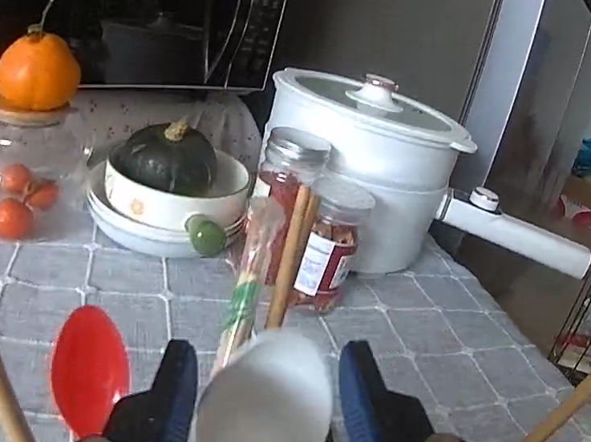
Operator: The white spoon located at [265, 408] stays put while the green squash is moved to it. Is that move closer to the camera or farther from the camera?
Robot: Closer
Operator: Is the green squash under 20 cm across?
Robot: Yes
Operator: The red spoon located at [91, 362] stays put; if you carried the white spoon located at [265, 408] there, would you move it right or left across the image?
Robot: Left
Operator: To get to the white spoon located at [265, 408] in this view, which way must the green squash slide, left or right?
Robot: Right
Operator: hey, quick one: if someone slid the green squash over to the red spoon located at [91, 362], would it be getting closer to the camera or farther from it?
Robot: Closer
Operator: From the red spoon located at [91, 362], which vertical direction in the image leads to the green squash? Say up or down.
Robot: Up
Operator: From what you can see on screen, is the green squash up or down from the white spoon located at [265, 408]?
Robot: Up
